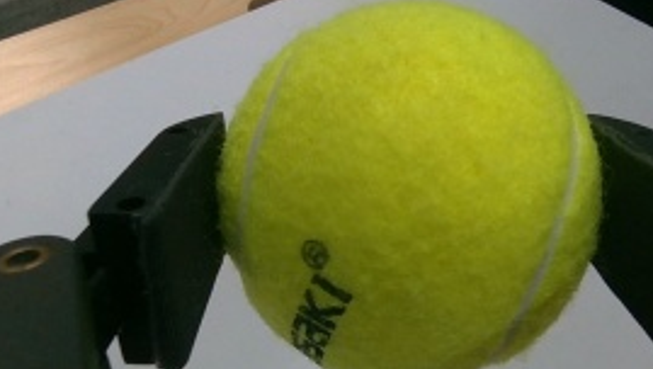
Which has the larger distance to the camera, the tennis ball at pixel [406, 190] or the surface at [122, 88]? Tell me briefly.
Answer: The surface at [122, 88] lies farther out.
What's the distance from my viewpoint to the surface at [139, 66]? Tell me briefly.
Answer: That's 37.4cm.
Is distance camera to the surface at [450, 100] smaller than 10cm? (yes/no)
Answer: Yes.
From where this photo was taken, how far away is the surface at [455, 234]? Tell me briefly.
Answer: The camera is 6.1cm from the surface at [455, 234].
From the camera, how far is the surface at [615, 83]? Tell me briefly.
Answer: The camera is 41.6cm from the surface at [615, 83].
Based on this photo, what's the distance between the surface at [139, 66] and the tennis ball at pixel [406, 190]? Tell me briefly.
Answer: Around 35.1cm.
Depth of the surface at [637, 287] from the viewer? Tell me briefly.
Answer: That's 8.4cm.
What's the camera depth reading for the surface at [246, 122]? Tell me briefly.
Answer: Somewhere near 7.5cm.
